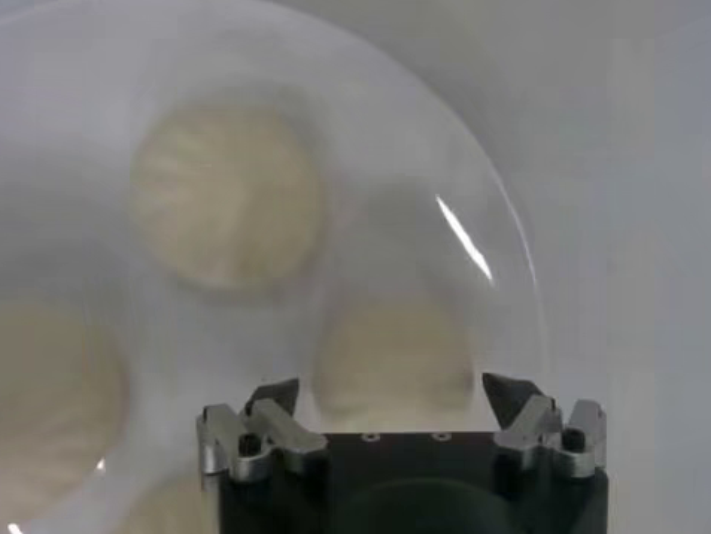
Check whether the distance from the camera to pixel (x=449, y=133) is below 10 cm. No.
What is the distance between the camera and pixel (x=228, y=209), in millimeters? Pixel (x=228, y=209) appears at a camera distance of 225 mm.
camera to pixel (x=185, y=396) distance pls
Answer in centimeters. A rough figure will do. Relative to the camera, pixel (x=185, y=396) sits at a depth of 22 cm.
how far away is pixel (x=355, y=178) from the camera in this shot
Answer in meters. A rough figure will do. The range from the camera to pixel (x=355, y=178) is 0.24 m.
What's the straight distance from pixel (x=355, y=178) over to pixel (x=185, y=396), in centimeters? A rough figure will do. The Euclidean distance from pixel (x=355, y=178) to pixel (x=185, y=396) measures 13 cm.
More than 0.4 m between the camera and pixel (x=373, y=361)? No.
